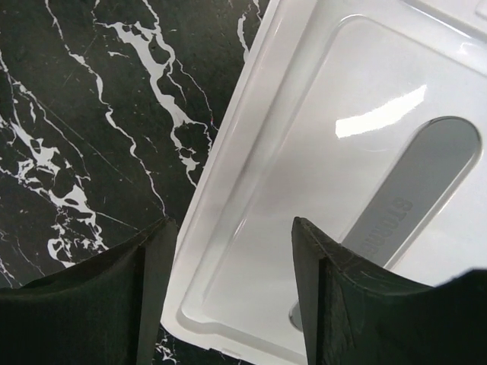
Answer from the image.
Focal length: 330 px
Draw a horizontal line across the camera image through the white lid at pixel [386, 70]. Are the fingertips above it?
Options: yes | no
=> no
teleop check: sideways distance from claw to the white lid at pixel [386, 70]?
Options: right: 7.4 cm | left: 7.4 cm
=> right: 7.4 cm
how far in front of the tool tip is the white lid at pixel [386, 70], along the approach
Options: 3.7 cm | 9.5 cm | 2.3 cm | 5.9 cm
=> 5.9 cm
